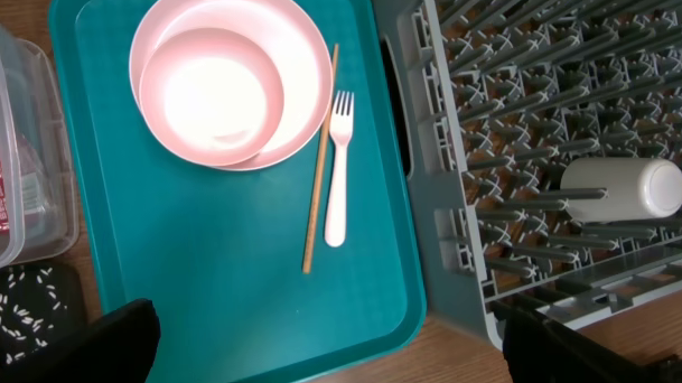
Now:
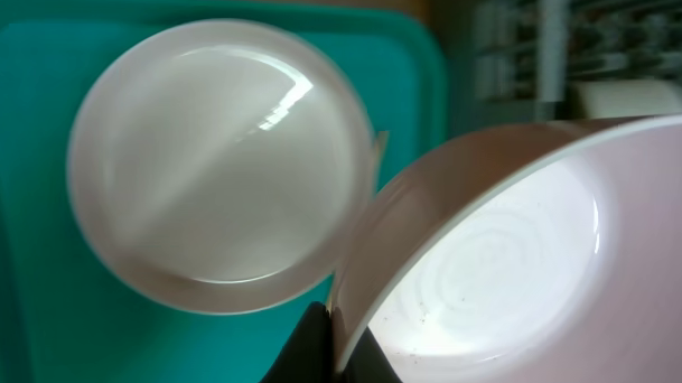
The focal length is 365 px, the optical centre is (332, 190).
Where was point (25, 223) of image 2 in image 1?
[96, 130]
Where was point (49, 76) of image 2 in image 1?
[106, 37]
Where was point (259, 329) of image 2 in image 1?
[264, 202]
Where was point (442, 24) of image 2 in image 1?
out of view
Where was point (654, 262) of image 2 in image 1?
out of view
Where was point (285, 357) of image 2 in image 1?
on the gripper
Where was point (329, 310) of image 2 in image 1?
on the gripper
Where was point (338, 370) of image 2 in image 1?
on the gripper
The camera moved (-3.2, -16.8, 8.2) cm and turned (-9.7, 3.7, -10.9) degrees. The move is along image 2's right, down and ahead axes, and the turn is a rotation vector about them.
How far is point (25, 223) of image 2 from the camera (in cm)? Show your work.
In image 1: (96, 130)
Lens distortion: small
With the camera's turn undone = (96, 130) rotated by (9.7, -3.7, 10.9) degrees = (70, 8)
Disparity in y = 8 - 223 = -215 px
Pixels from centre = 8 - 190 = -182 px
Depth = (focal length * move down - pixels from centre * move ahead) / disparity = (365 * (-16.8) - (-182) * 8.2) / (-215) = (-6132 - (-1492.4)) / (-215) = -4639.6 / (-215) = 21.6 cm
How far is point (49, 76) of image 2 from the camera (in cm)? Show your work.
In image 1: (106, 37)
Lens distortion: small
With the camera's turn undone = (106, 37) rotated by (9.7, -3.7, 10.9) degrees = (90, -102)
Disparity in y = -102 - 76 = -178 px
Pixels from centre = -102 - 190 = -292 px
Depth = (focal length * move down - pixels from centre * move ahead) / disparity = (365 * (-16.8) - (-292) * 8.2) / (-178) = (-6132 - (-2394.4)) / (-178) = -3737.6 / (-178) = 21.0 cm
